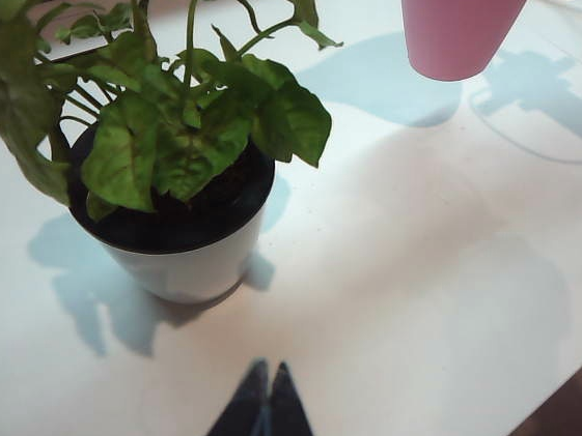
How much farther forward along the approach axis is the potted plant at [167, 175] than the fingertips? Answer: Approximately 13.7 cm.
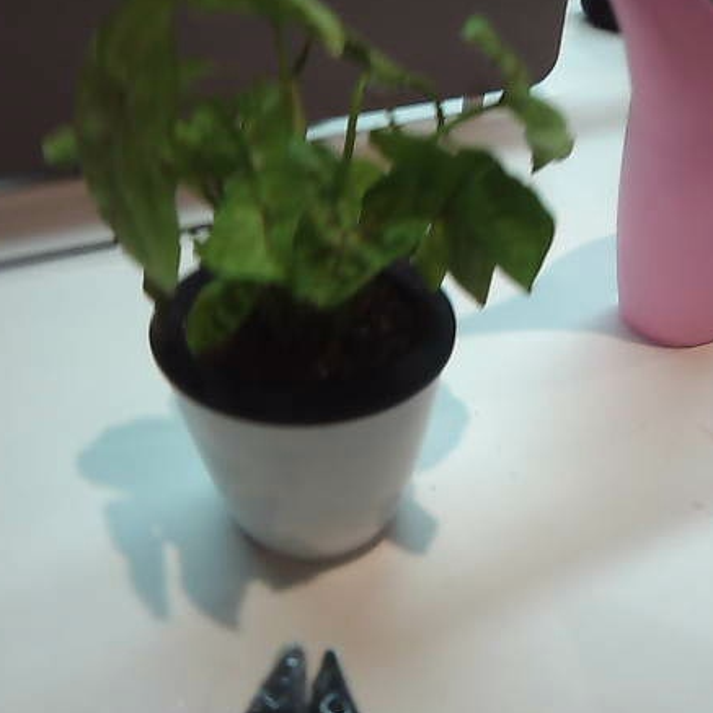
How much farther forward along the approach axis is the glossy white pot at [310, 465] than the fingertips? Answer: Approximately 18.3 cm.
